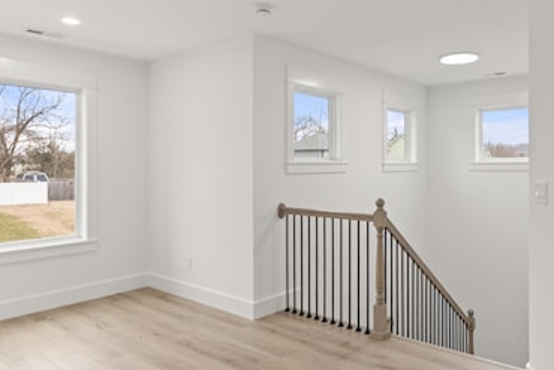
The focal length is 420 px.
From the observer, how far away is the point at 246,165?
12.6 feet

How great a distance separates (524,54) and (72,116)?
470 cm

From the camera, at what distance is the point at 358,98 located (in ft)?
15.6

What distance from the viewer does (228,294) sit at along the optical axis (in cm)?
404

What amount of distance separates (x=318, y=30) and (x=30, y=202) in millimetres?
3131

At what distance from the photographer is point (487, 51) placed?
3.94m

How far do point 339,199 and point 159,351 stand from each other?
2.23 meters

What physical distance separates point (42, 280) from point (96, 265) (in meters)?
0.45

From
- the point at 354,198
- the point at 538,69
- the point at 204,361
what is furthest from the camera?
the point at 354,198

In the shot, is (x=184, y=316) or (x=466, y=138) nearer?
(x=184, y=316)

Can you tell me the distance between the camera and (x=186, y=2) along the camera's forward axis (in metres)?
3.11

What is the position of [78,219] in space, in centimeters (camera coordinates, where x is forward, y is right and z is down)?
(472, -193, 34)

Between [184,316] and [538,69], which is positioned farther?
[184,316]

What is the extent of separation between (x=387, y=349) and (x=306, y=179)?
184 centimetres

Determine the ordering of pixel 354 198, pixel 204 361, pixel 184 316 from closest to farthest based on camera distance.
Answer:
pixel 204 361
pixel 184 316
pixel 354 198

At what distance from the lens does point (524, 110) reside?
505 cm

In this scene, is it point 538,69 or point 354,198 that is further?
point 354,198

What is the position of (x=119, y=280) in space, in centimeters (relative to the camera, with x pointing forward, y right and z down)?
(483, -159, 99)

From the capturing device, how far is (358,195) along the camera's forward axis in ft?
15.8

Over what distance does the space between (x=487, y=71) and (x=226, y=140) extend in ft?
10.7

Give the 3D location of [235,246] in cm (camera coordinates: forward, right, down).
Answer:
(395, -34, 55)

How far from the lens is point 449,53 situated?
4.08 metres

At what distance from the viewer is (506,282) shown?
5.13 meters
